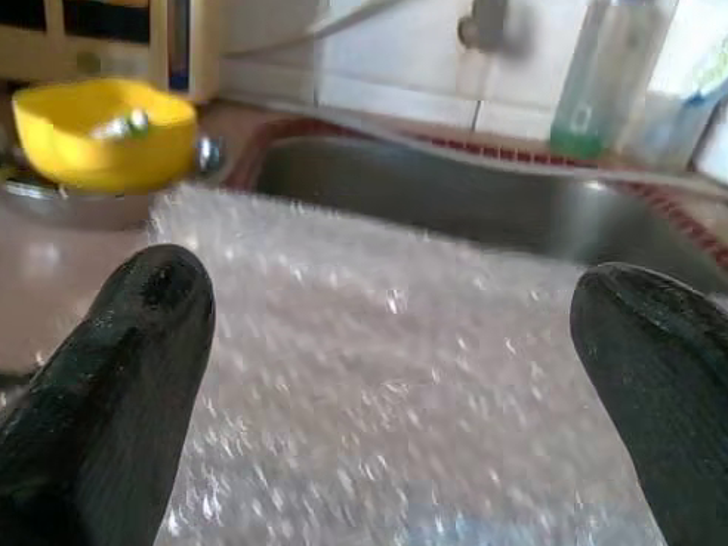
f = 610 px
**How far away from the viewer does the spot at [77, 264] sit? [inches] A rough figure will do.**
About 13 in.

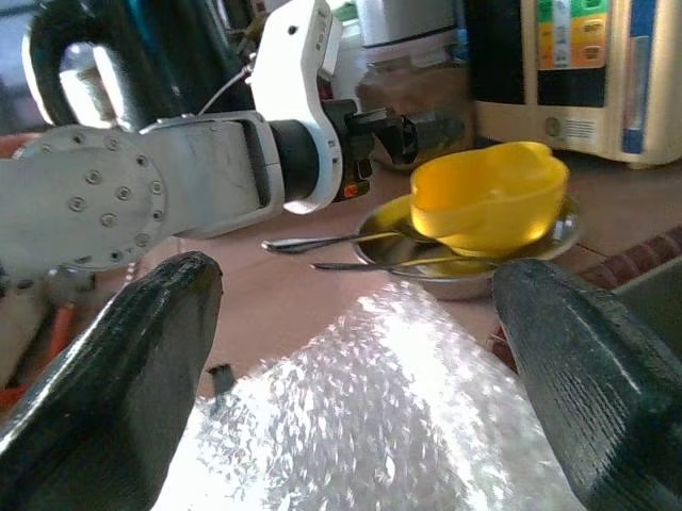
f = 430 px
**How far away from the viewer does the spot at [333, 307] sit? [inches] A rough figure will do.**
About 13 in.

